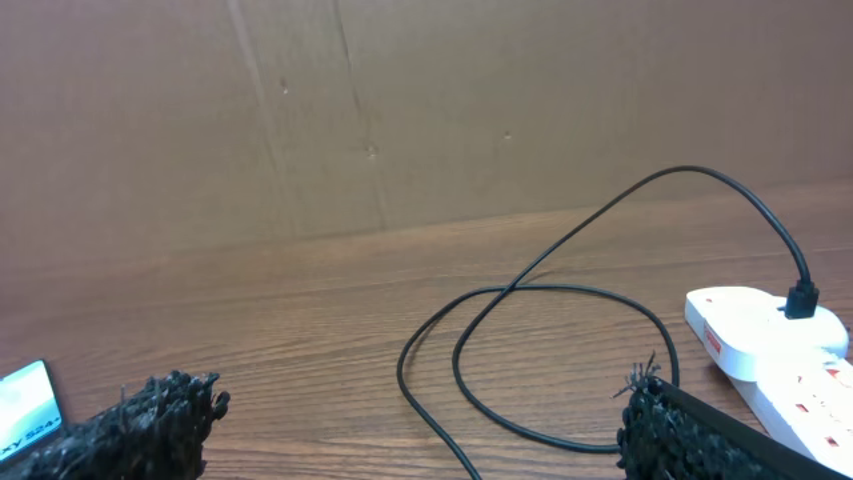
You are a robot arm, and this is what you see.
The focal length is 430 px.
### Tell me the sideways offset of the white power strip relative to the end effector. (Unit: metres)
Roughly 0.213 meters right.

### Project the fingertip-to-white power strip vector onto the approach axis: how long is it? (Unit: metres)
Still 0.136 meters.

